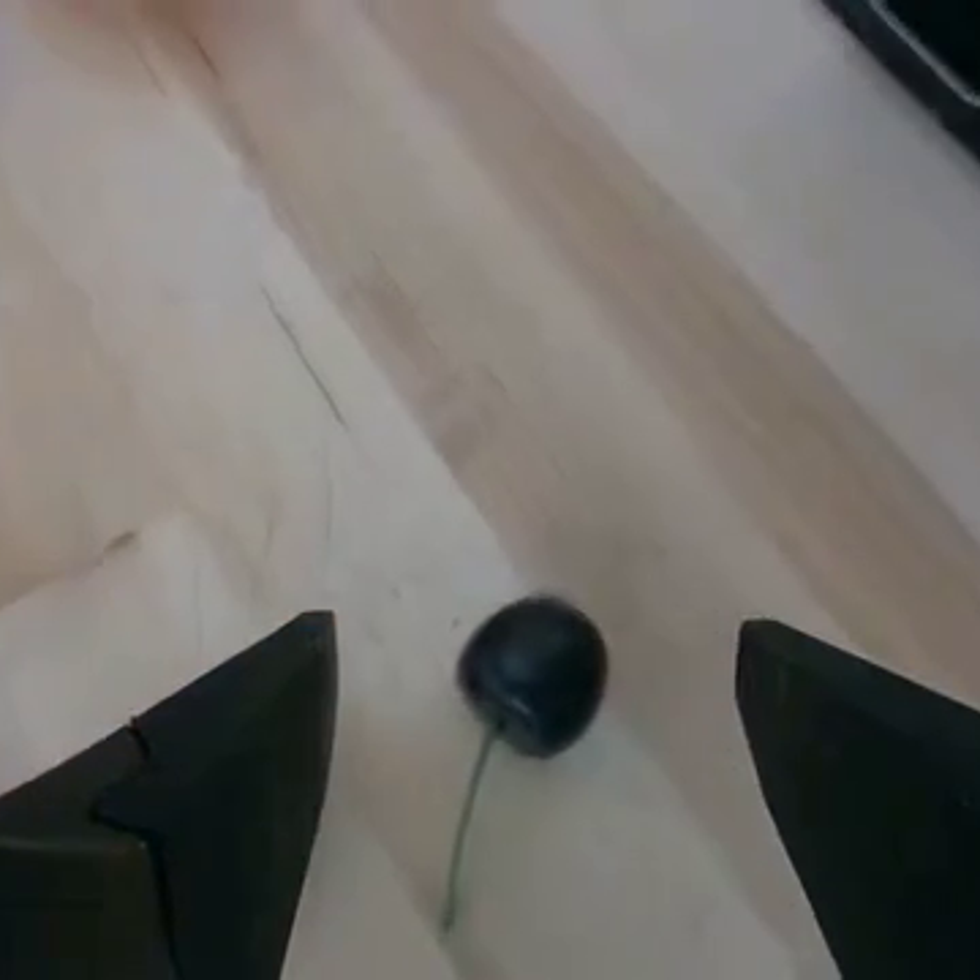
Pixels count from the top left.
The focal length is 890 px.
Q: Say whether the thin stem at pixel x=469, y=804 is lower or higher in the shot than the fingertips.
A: Lower.
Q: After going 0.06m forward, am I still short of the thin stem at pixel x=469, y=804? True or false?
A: False.
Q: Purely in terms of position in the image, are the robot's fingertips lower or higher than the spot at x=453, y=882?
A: Higher.
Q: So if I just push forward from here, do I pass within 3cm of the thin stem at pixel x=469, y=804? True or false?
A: False.
